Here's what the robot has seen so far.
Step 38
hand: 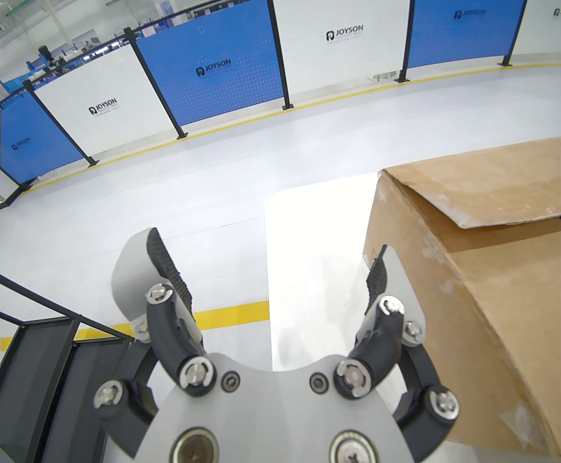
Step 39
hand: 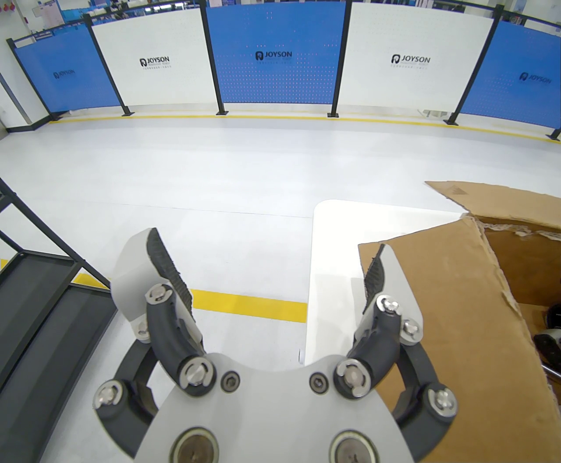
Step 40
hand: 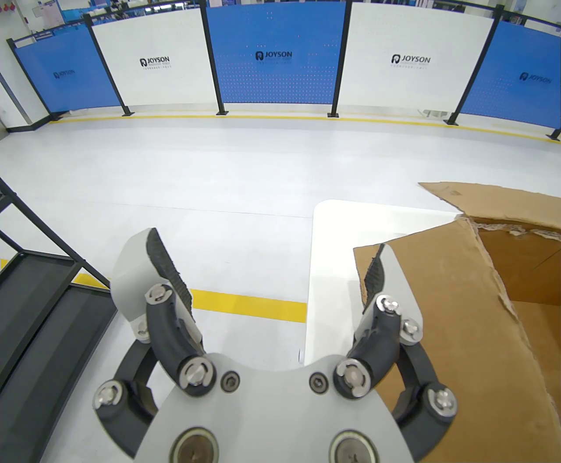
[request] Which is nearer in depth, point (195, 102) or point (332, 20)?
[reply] point (332, 20)
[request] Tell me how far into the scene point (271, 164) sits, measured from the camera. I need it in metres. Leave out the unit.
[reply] 1.9
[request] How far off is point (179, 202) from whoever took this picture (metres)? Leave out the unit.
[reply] 1.6
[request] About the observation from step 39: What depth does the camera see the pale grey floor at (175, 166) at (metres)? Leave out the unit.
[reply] 1.9
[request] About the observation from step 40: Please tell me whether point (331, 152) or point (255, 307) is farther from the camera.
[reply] point (331, 152)
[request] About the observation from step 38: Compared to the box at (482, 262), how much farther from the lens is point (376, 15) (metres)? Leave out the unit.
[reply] 1.9
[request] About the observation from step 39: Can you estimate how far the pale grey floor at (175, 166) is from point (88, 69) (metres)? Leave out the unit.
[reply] 2.3
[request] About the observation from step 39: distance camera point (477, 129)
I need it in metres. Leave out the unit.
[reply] 2.4
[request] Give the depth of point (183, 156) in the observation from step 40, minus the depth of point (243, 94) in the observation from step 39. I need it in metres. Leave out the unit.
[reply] -0.6
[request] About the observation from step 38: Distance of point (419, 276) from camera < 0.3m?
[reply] yes
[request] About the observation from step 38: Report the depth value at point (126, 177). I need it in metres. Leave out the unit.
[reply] 2.4
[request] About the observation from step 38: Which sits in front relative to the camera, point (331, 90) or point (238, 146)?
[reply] point (238, 146)
